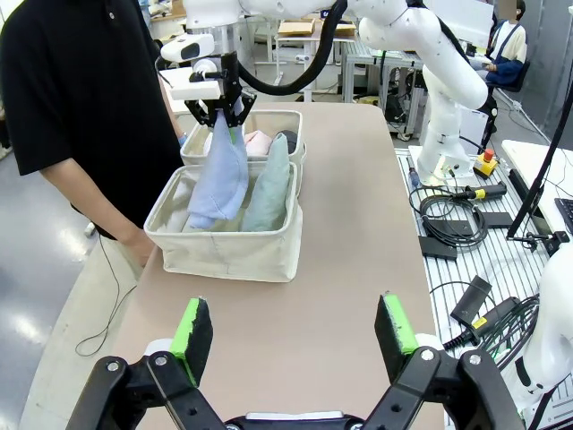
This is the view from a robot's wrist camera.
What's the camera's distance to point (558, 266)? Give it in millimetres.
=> 360 millimeters
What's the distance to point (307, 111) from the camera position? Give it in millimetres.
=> 1126 millimeters
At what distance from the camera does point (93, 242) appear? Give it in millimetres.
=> 1962 millimeters
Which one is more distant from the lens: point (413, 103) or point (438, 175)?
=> Point (413, 103)
